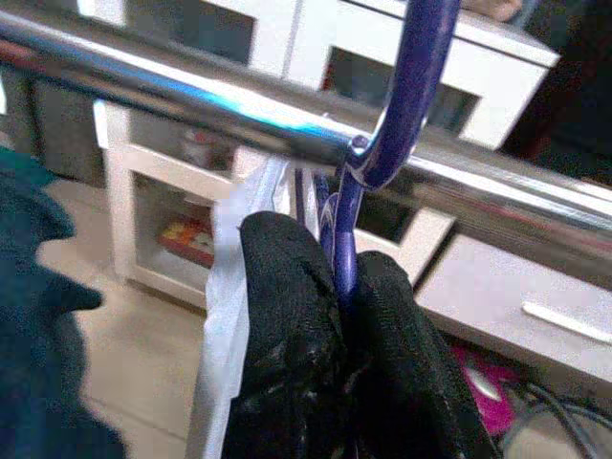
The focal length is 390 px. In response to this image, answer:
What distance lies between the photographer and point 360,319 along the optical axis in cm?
7.1

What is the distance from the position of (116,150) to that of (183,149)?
140mm

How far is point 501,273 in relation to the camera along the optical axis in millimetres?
721

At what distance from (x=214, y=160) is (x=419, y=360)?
0.806 meters

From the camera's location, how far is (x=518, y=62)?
0.535 metres

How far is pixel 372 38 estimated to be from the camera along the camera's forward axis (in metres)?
0.554

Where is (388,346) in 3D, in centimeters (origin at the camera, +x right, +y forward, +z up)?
(1.4, 6.3, -2.0)

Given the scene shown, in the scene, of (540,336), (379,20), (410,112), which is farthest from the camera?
(540,336)

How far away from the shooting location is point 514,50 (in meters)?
0.532

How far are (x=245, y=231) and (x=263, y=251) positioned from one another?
11mm

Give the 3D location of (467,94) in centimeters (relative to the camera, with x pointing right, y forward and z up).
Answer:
(24.4, 58.1, 19.6)

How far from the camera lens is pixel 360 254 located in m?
0.088

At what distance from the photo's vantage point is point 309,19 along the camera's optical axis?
558 millimetres

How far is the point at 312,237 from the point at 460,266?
72.3cm

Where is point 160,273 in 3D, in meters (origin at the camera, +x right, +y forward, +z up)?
(-0.411, 1.095, -0.139)

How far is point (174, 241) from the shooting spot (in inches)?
42.64

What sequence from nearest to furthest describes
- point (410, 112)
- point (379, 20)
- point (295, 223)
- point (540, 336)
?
1. point (410, 112)
2. point (295, 223)
3. point (379, 20)
4. point (540, 336)

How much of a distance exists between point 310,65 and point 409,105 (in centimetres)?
58.6

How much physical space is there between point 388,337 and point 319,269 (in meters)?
0.017

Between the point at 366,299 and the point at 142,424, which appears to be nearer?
the point at 366,299

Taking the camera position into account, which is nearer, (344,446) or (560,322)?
(344,446)

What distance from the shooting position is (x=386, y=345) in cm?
6.4

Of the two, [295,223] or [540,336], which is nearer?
[295,223]
